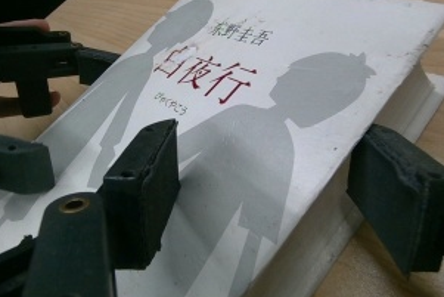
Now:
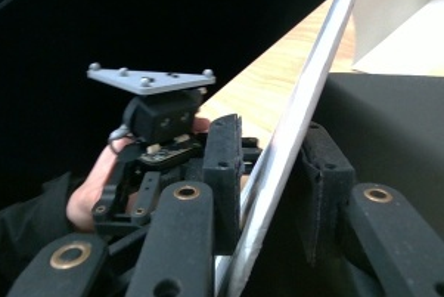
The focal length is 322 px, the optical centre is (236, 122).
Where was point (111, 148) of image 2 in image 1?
out of view
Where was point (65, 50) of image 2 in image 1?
out of view
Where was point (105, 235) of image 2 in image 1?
moved
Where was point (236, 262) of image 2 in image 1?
moved
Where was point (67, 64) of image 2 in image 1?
out of view
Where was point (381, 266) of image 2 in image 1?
on the gripper
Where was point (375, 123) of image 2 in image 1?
hidden
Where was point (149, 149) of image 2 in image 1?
out of view
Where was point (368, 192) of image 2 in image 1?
on the gripper
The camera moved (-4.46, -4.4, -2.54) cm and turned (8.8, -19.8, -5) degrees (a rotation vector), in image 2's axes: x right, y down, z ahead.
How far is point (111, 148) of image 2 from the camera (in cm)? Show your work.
Match in image 1: out of view, so can't triangulate
Depth by eye ≈ 23.5 cm
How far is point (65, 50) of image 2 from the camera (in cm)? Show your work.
Match in image 1: out of view, so can't triangulate
Depth by eye ≈ 77.6 cm
